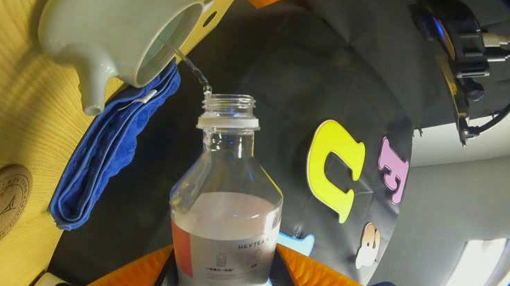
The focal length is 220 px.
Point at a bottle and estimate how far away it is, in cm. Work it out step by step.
Position in the image: (226, 198)
Edges: (171, 215), (280, 215)
Size in pixels = 280 - 171 = 109 px
Real size ≈ 5.0 cm
Distance = focal length · real size / size in pixels = 220 · 5.0 / 109 = 10.1 cm
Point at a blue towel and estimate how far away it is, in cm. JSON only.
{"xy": [105, 149], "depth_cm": 23.7}
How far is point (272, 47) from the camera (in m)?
0.548
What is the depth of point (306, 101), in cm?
60.3
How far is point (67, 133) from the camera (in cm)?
18.3
